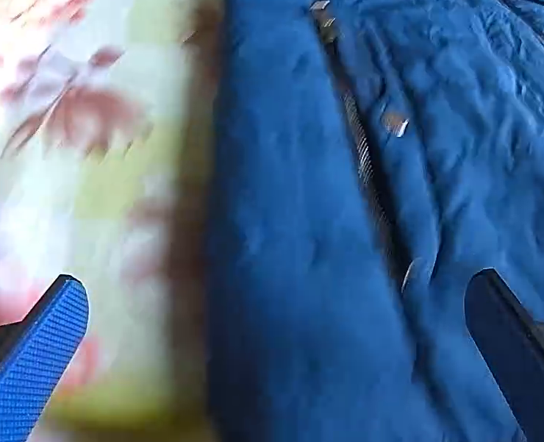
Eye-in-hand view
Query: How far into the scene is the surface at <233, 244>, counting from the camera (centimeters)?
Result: 15.4 cm.
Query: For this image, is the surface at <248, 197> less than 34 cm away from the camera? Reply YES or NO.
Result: YES
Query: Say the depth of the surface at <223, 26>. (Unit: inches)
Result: I'd estimate 9.1 in.
